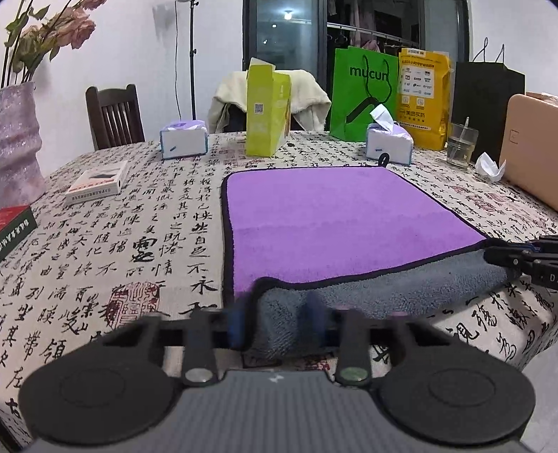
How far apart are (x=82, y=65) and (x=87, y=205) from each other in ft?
2.328

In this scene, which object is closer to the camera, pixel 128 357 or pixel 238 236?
pixel 128 357

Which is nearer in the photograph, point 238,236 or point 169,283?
point 169,283

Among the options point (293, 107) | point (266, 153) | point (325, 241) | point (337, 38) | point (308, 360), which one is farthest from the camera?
point (337, 38)

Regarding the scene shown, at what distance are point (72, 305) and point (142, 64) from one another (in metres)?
1.524

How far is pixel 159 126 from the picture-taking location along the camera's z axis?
1464mm

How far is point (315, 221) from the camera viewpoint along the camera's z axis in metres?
0.277

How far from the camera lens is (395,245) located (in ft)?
0.781

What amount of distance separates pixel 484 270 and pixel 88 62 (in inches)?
45.88

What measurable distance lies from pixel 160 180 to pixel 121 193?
70mm

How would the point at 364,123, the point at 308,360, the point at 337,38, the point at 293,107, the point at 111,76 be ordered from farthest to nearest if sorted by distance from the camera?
the point at 337,38 → the point at 293,107 → the point at 111,76 → the point at 364,123 → the point at 308,360

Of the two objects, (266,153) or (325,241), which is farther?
(266,153)

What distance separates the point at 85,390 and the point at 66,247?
267mm

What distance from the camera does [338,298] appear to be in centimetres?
15.5

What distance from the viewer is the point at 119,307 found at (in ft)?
0.541

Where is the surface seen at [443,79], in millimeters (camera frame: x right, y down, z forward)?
(484, -437, 582)

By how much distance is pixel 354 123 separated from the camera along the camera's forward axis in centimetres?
66.8

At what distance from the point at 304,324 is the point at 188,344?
70mm

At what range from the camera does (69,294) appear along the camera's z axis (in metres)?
0.167

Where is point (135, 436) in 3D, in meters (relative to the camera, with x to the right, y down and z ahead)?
(-0.028, 0.041, 0.033)

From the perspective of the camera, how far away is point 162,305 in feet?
0.562

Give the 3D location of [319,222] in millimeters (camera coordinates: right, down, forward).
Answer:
(42, -4, 273)

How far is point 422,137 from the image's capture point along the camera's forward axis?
2.271ft
